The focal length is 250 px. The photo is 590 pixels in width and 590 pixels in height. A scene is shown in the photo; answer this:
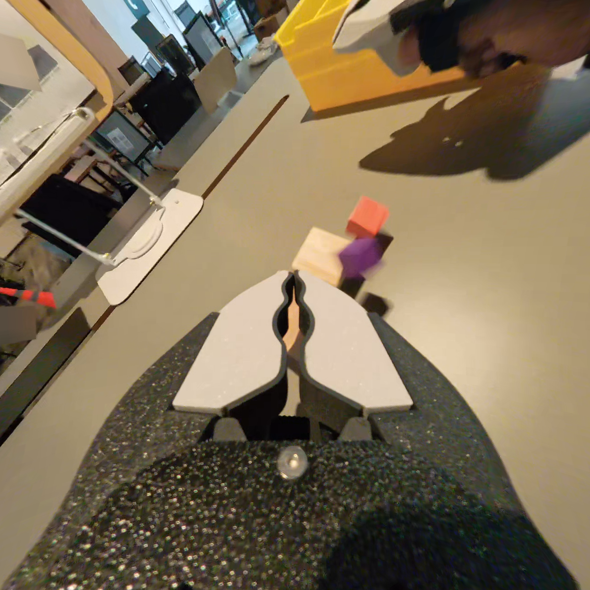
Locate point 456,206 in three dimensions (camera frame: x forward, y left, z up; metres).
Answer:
(0.213, -0.139, 0.076)

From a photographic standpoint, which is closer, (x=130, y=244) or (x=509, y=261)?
(x=509, y=261)

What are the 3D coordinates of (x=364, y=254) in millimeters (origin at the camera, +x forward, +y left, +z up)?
(148, -42, 24)

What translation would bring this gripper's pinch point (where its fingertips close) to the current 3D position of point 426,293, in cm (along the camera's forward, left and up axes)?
(4.7, -10.1, -0.9)

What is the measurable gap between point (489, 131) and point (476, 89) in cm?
7.2

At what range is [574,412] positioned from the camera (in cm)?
13.0

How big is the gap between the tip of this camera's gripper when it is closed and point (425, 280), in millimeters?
115

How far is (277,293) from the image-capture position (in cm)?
10.8

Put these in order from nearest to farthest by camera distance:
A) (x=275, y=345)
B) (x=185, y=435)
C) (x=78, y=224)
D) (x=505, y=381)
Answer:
(x=185, y=435) → (x=275, y=345) → (x=505, y=381) → (x=78, y=224)

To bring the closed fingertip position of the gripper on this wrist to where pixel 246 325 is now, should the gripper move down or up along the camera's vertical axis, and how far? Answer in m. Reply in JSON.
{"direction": "down", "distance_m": 0.021}

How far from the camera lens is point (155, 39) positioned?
11.065ft

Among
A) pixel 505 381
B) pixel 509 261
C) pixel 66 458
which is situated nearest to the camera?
pixel 505 381

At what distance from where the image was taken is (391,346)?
83 mm

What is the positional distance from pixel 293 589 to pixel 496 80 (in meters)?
0.41

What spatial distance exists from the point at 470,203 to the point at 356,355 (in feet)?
0.68

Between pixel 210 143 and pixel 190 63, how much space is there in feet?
10.86

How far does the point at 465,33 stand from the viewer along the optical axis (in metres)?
0.18

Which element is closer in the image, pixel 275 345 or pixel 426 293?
pixel 275 345

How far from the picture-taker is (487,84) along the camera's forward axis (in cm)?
25.9

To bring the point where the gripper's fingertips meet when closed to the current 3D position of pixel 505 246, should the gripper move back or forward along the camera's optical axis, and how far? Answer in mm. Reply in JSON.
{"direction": "forward", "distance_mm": 37}

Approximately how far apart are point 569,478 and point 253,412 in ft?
0.54

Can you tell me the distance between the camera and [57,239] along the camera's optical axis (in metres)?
2.03

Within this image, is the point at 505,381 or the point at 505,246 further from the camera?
the point at 505,246

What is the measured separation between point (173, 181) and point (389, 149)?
0.44 metres

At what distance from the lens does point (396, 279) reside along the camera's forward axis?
0.21 m

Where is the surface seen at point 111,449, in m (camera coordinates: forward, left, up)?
(0.055, 0.041, -0.034)

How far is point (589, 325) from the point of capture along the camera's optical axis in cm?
14.2
